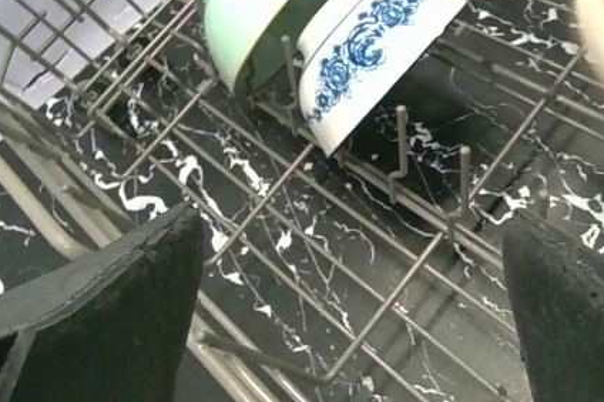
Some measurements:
<question>Teleop here — fingers closer to the dish rack at (352, 342) or the blue-patterned white bowl at (373, 29)?</question>
<answer>The blue-patterned white bowl</answer>
